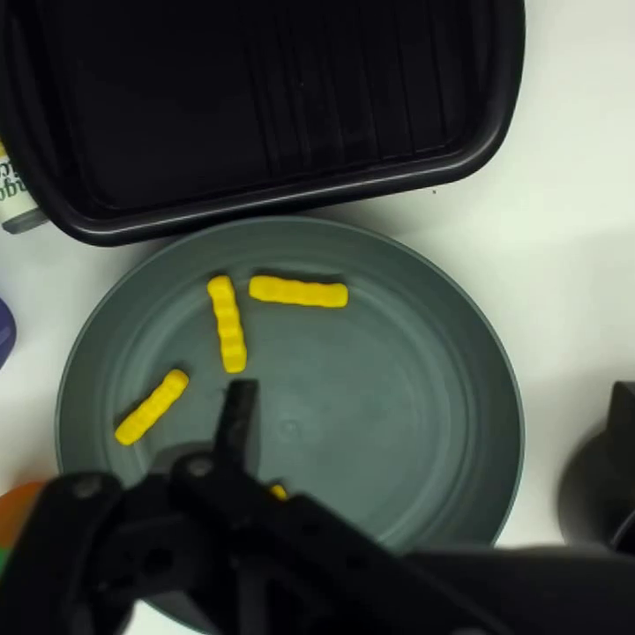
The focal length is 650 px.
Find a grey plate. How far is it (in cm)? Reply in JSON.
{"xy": [392, 417], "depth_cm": 37.4}
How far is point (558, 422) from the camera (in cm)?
37.7
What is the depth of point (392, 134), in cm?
33.2
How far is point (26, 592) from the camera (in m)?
0.086
